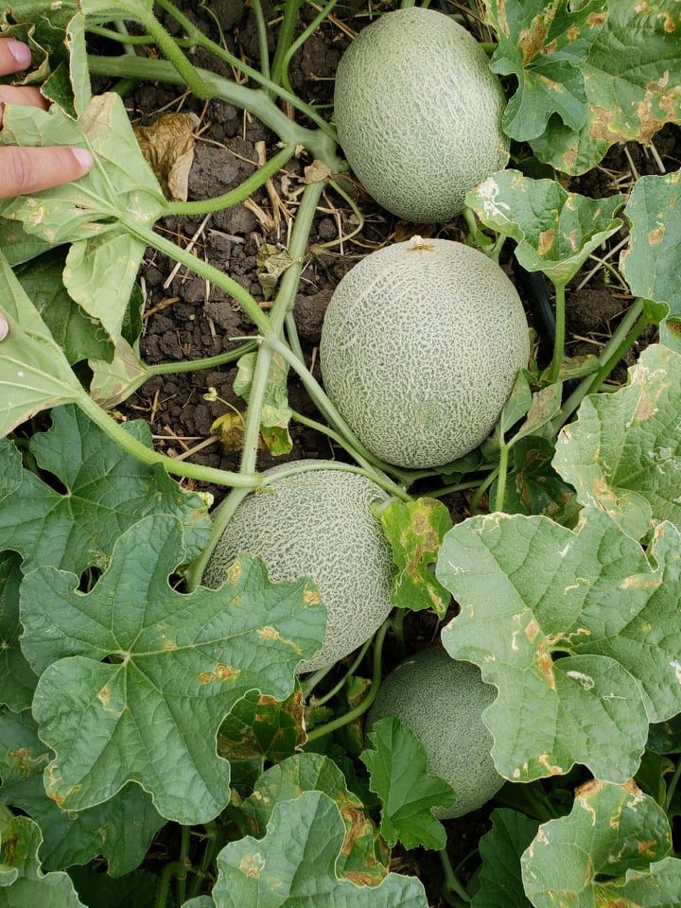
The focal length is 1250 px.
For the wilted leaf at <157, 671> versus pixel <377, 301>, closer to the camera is the wilted leaf at <157, 671>.
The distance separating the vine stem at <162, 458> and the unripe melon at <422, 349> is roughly 180 mm.
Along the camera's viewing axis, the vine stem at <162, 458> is 755 mm out.
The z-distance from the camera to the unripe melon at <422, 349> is 800 mm.
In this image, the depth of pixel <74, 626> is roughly 706 mm.
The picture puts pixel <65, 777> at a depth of 678 mm.
